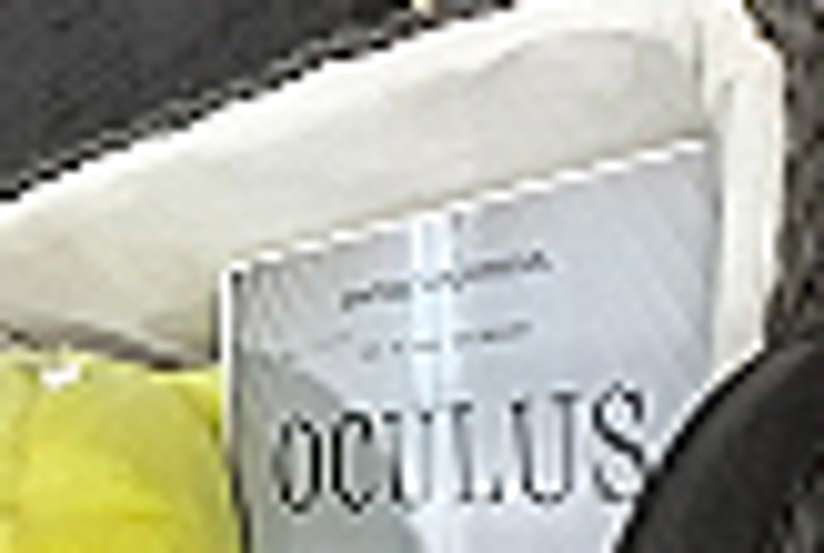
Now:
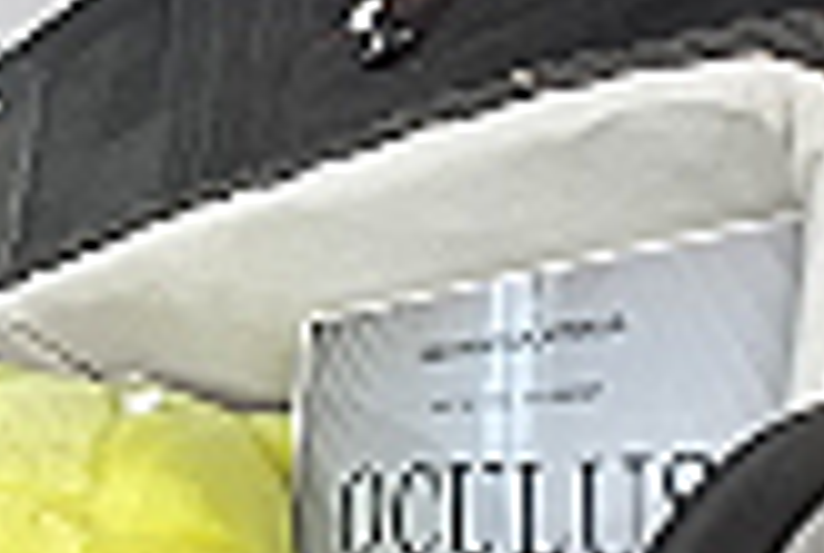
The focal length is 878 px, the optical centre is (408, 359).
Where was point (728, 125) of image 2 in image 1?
[637, 54]
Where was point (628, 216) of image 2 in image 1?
[541, 148]
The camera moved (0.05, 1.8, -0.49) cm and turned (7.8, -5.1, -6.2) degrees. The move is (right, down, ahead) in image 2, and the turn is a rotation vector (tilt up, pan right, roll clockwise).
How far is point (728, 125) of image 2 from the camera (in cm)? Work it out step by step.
Same point in image 1: (637, 54)
Lens distortion: small
With the camera's turn undone = (637, 54) rotated by (-7.8, 5.1, 6.2) degrees = (738, 206)
Disparity in y = 206 - 125 = 81 px
Pixels from centre = 206 - 359 = -153 px
Depth = (focal length * move down - pixels from centre * move ahead) / disparity = (878 * 1.8 - (-153) * (-0.49)) / 81 = (1580.4 - 74.97) / 81 = 1505.43 / 81 = 18.6 cm
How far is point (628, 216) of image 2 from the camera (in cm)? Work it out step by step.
Same point in image 1: (541, 148)
Lens distortion: small
With the camera's turn undone = (541, 148) rotated by (-7.8, 5.1, 6.2) degrees = (634, 288)
Disparity in y = 288 - 216 = 72 px
Pixels from centre = 288 - 359 = -71 px
Depth = (focal length * move down - pixels from centre * move ahead) / disparity = (878 * 1.8 - (-71) * (-0.49)) / 72 = (1580.4 - 34.79) / 72 = 1545.61 / 72 = 21.5 cm
